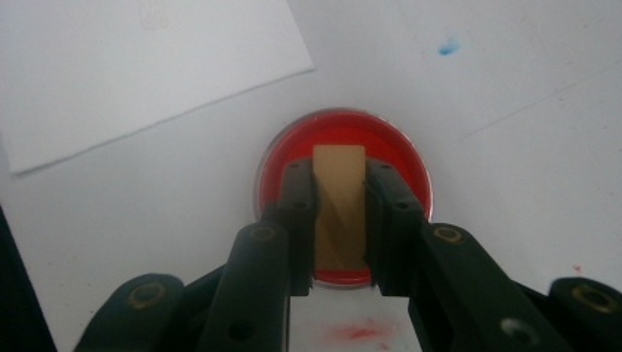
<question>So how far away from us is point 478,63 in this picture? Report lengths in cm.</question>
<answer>It's 17.0 cm away.</answer>
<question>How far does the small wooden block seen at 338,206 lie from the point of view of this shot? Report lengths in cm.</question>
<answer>9.5 cm.</answer>
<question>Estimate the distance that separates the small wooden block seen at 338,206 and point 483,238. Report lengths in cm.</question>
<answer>Around 10.3 cm.</answer>
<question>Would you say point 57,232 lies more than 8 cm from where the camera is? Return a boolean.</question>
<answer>True</answer>
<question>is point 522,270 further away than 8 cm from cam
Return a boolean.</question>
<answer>True</answer>
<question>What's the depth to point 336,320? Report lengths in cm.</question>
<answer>I'd say 14.6 cm.</answer>
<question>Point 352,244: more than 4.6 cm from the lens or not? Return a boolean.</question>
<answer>True</answer>
